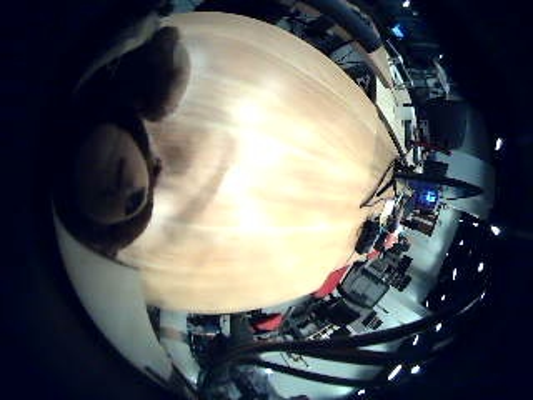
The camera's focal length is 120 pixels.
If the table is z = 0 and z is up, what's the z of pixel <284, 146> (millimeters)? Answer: 0 millimeters
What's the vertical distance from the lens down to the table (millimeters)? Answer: 199 millimeters
